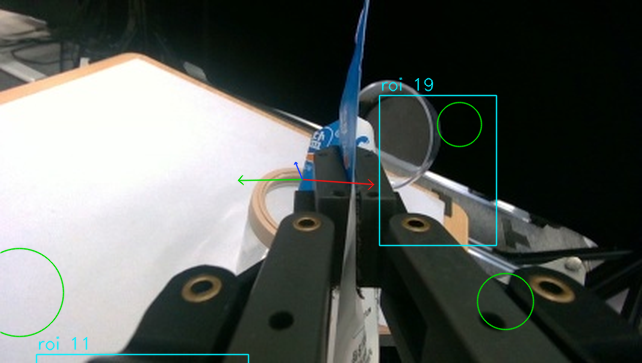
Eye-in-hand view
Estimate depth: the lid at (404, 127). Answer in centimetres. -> 24 cm
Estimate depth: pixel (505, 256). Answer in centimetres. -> 141 cm
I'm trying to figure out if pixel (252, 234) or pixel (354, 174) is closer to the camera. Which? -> Pixel (354, 174)
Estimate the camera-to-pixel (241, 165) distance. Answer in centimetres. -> 39 cm
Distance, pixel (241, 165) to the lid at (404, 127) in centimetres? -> 22 cm
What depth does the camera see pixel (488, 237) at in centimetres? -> 148 cm
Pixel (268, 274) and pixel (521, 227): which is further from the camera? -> Pixel (521, 227)
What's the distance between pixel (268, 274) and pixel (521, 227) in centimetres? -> 187 cm
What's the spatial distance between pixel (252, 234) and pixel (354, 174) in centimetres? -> 15 cm
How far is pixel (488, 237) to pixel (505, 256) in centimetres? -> 11 cm
